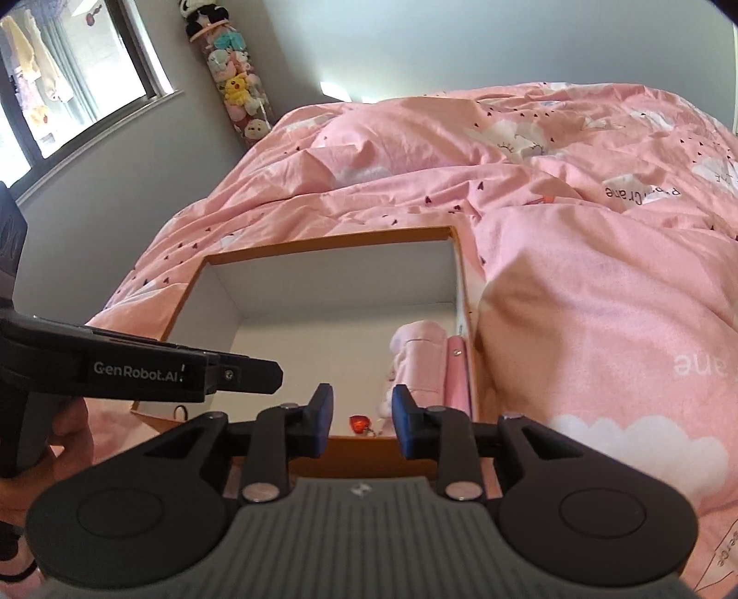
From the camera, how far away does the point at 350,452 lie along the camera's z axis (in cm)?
22.9

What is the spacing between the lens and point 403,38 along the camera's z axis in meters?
1.431

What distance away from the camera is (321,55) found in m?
1.610

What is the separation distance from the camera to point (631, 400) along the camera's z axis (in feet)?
0.562

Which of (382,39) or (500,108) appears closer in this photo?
(500,108)

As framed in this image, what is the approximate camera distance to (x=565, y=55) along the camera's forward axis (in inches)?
47.57

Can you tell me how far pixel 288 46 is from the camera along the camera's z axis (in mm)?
1589

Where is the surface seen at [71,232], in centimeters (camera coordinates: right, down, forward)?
(-123.2, -33.4, 104.0)

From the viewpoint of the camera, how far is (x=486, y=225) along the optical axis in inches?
15.99

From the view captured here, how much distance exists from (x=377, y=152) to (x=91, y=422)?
636 mm

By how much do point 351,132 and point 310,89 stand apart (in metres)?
1.563

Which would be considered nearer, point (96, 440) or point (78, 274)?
point (96, 440)

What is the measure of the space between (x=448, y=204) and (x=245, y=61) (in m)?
1.877

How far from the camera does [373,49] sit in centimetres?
152.8

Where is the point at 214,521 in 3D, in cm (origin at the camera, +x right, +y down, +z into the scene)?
(-2.5, 3.5, 4.6)

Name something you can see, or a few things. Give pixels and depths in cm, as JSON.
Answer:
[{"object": "small red heart charm", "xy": [359, 423], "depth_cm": 33.1}]

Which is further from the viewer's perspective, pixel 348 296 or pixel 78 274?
pixel 78 274

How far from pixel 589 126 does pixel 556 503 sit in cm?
90.5
